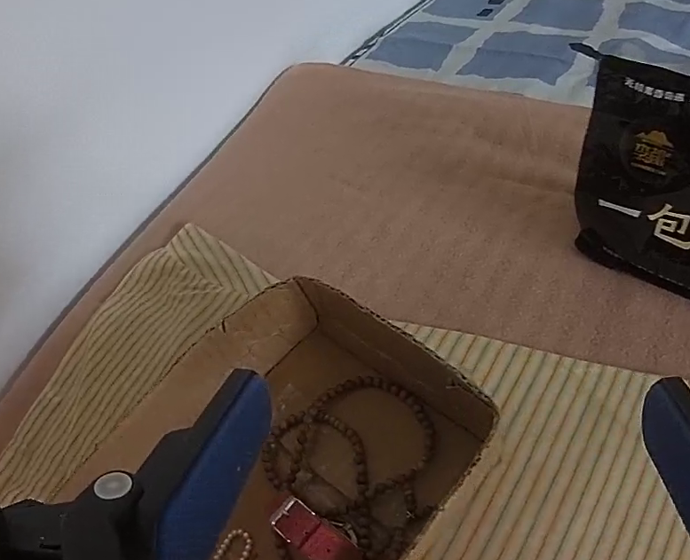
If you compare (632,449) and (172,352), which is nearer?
(632,449)

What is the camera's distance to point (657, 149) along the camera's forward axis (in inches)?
11.47

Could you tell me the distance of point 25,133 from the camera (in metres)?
0.406

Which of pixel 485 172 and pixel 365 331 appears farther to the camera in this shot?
pixel 485 172

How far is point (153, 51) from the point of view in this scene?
0.478 meters

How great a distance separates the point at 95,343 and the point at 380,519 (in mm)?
284

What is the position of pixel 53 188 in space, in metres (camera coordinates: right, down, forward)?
(-0.272, -0.075, 0.448)

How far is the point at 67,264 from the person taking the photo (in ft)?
1.594

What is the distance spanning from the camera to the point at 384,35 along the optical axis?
70.4cm

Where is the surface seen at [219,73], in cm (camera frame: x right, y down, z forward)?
(-14.2, -21.8, 55.2)

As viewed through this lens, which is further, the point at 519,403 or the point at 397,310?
the point at 397,310

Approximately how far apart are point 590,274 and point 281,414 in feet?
0.773

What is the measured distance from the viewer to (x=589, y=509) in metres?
0.265

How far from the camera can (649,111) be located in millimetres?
285

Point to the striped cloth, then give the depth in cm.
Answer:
(625, 410), 29.2 cm

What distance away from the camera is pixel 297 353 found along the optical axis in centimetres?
37.5

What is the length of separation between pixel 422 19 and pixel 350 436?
2.044ft

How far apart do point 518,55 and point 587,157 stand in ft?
1.063
